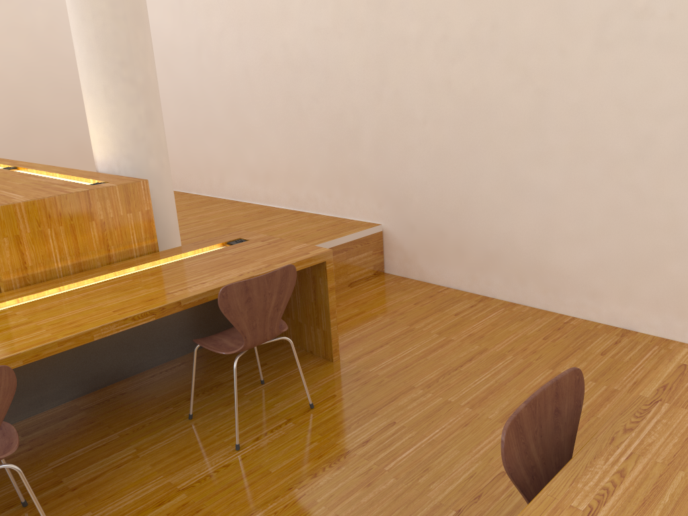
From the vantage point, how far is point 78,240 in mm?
2852

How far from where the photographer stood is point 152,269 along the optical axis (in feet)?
9.31

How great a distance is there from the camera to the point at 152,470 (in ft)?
7.62

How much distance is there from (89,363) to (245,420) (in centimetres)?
89

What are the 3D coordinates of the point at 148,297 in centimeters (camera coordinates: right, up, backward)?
(-80, -16, -245)

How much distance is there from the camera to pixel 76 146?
20.7 feet

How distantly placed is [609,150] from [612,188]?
0.67 ft

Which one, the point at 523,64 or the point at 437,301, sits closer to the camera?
the point at 523,64

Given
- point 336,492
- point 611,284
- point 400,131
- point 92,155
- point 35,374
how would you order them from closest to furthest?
point 336,492, point 35,374, point 611,284, point 400,131, point 92,155

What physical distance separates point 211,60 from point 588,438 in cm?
450

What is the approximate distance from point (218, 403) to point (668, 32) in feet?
8.99

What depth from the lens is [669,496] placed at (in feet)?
3.78

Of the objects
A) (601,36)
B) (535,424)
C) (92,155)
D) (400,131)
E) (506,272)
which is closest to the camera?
(535,424)

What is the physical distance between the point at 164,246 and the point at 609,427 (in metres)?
2.88

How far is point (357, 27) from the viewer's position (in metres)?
4.11

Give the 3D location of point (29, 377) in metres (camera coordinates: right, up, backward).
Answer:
(-1.44, -0.55, -2.74)

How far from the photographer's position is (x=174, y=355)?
10.7ft

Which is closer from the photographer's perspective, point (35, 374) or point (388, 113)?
point (35, 374)

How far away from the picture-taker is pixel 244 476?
7.41 ft

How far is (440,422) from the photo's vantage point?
2.52 metres

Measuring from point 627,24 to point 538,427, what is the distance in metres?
2.37

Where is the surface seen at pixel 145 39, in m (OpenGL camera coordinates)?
(-1.13, 1.24, -3.38)
